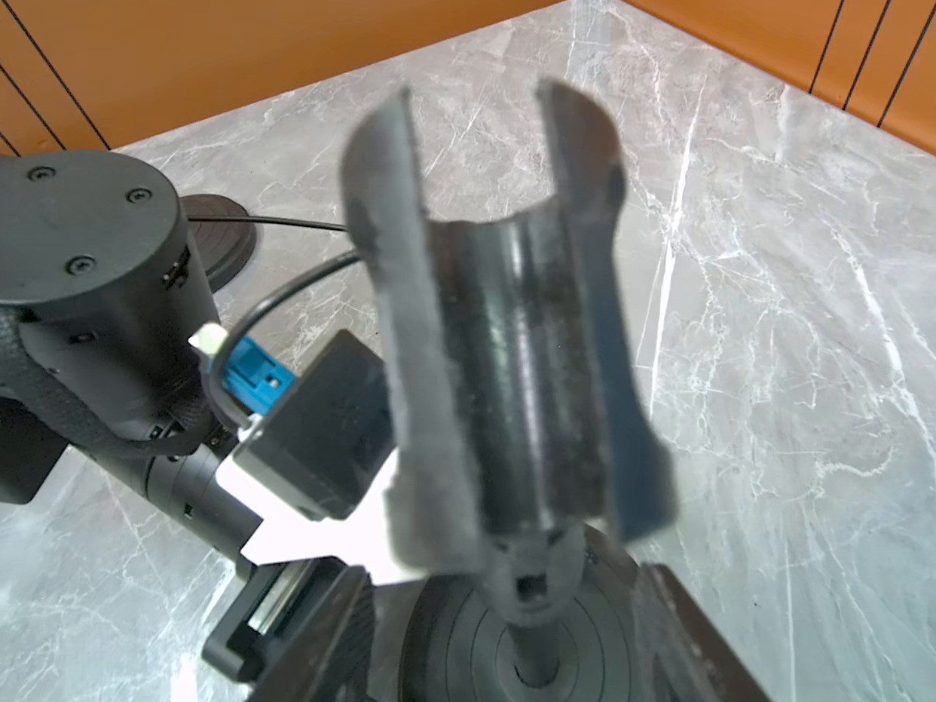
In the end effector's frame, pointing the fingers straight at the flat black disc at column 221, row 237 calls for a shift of 21.5 centimeters left and 3.9 centimeters down.
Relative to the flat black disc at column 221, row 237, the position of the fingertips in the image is lower.
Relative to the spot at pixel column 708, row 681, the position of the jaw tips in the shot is higher.
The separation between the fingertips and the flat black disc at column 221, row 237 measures 36.5 centimeters.
